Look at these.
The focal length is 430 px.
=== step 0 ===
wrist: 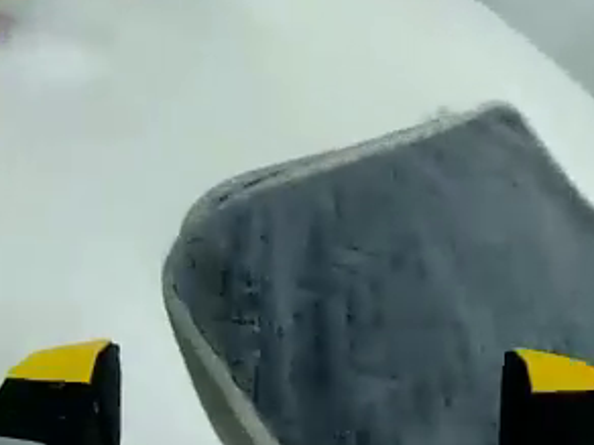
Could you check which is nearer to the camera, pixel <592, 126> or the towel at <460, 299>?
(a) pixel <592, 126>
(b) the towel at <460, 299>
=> (b)
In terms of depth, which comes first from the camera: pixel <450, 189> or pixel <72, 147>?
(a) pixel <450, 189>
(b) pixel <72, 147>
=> (b)
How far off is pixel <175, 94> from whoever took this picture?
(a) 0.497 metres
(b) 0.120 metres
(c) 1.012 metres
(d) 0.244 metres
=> (d)
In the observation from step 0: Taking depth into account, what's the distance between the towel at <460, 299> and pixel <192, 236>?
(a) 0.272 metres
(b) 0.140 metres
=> (b)
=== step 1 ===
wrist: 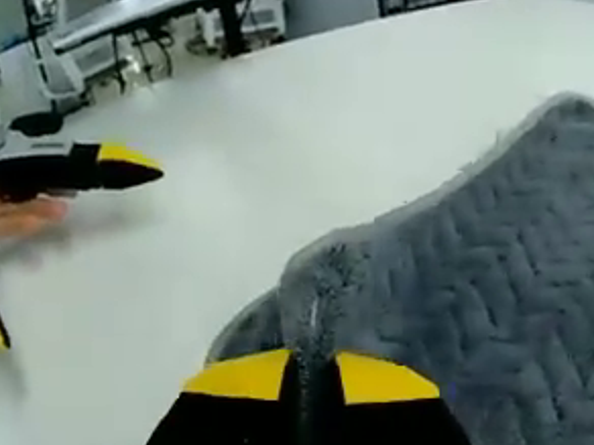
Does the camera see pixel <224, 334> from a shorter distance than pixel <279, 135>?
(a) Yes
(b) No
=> (a)
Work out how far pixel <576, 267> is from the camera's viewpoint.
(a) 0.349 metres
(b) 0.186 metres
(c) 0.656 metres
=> (b)
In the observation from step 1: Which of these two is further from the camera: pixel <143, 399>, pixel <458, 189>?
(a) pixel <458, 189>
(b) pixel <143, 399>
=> (a)
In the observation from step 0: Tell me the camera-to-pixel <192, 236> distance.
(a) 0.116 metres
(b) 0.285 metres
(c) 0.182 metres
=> (c)
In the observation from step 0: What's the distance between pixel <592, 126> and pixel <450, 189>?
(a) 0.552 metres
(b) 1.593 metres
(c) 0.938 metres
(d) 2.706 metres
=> (a)
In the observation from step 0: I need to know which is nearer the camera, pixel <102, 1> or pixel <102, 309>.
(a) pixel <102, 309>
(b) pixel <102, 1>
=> (a)
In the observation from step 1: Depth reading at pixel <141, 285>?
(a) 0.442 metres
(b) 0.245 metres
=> (b)
